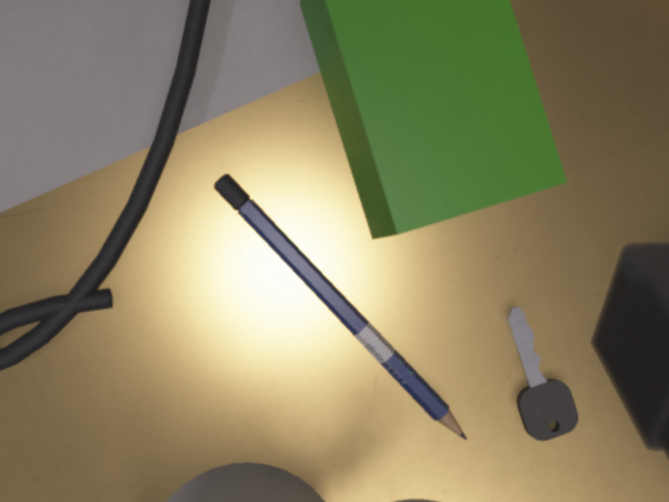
The Euclidean distance from the key seen at (539, 390) to the spot at (201, 390) measures 118 millimeters.
The Euclidean distance from the block seen at (425, 73) to the pencil seen at (336, 303) measures 82 millimeters.
The Euclidean distance from the spot at (350, 183) to the spot at (549, 46) measures 89 millimeters.
The Euclidean distance from the spot at (41, 433) to the spot at (204, 280) measures 75 millimeters.
